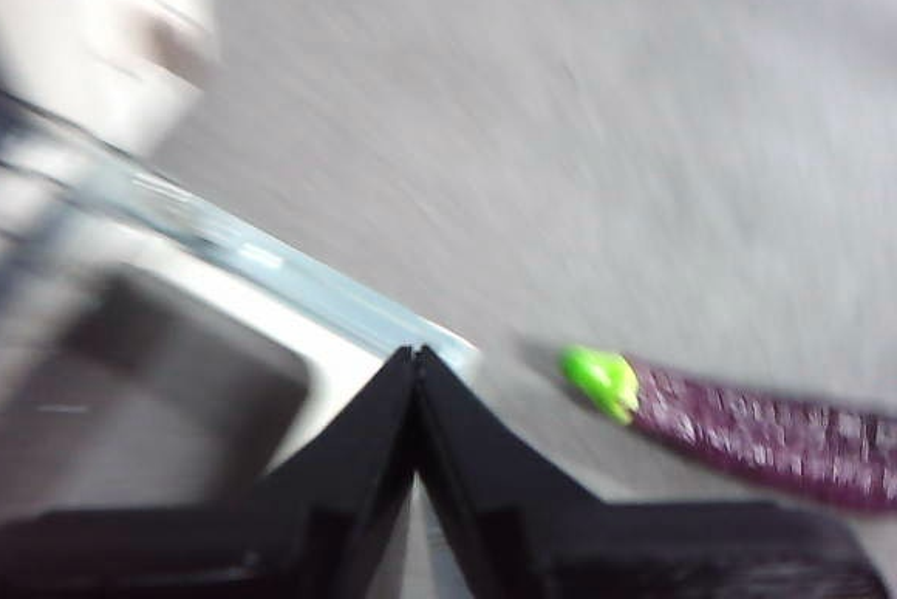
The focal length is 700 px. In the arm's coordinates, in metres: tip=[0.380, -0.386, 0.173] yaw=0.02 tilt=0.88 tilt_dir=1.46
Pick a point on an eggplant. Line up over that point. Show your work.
Eggplant: at (829, 452)
Spot straight below the gripper: (353, 517)
Gap right in the image ≈ 0.190 m
Gap up in the image ≈ 0.024 m
Image right, in the arm's axes = (cos(yaw), sin(yaw)) = (cos(0.02), sin(0.02)) = (1.000, 0.020)
Image up, in the arm's axes = (-sin(yaw), cos(yaw)) = (-0.020, 1.000)
Move = gap right · image right + gap up · image up = 0.190 · (1.000, 0.020) + 0.024 · (-0.020, 1.000) = (0.190, 0.028) m
New position = tip + move = (0.380, -0.386) + (0.190, 0.028) = (0.570, -0.358) m
Distance to move = √(0.190² + 0.028²) = 0.192 m
Lined up before moving (within 0.02 m)? 0.192 ≥ 0.02, so no
